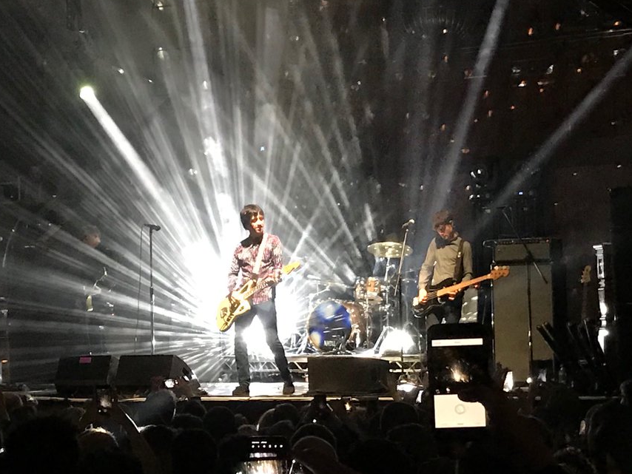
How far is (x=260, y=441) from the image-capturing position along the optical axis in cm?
247

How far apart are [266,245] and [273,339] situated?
37.8 inches

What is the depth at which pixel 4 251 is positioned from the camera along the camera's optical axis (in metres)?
14.6

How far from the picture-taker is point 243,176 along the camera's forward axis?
17.3 m

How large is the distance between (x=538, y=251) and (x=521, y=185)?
127 inches

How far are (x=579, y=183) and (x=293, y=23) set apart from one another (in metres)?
5.81

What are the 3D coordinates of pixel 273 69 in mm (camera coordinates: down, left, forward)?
(-3098, 788, 17014)

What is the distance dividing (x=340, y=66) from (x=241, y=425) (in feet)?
43.3

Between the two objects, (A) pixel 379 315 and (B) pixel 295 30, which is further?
(B) pixel 295 30

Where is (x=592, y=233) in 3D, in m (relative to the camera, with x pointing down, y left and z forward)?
(-0.05, -4.39, 14.79)

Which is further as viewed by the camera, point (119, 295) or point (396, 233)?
point (396, 233)

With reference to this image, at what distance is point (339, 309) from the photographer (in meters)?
13.6

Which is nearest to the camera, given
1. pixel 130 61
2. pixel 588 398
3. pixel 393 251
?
pixel 588 398

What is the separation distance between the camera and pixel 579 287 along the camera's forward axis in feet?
47.6

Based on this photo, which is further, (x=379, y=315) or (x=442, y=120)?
(x=442, y=120)

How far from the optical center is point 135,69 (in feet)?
54.1

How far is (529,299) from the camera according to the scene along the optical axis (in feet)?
37.7

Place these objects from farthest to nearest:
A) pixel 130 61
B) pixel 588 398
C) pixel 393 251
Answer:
pixel 130 61, pixel 393 251, pixel 588 398

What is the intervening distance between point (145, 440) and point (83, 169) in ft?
46.0

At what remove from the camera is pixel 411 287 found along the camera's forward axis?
14310 millimetres

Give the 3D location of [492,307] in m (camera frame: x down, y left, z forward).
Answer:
(0.91, -2.27, 11.89)

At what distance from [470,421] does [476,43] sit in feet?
46.5

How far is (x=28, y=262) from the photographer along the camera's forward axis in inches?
560
